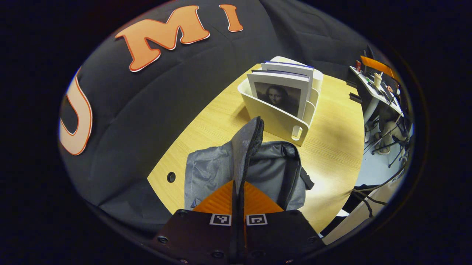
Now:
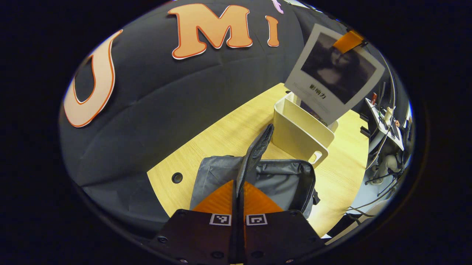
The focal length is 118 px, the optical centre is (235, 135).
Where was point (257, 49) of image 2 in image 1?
[218, 38]
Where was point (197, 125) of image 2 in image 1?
[178, 124]
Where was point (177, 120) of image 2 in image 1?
[156, 124]
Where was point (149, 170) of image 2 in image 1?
[148, 175]
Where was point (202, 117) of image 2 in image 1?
[180, 115]
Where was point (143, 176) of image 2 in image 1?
[145, 182]
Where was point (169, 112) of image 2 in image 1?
[146, 118]
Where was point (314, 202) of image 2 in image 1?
[306, 186]
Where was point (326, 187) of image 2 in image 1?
[320, 164]
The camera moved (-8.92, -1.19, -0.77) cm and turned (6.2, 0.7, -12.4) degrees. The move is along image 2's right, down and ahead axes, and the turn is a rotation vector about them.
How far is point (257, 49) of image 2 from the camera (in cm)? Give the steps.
In image 1: (218, 38)
Lens distortion: too large to triangulate
Estimated depth ≈ 44.1 cm
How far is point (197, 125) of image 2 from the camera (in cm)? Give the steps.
In image 1: (178, 124)
Lens distortion: too large to triangulate
Estimated depth ≈ 51.9 cm
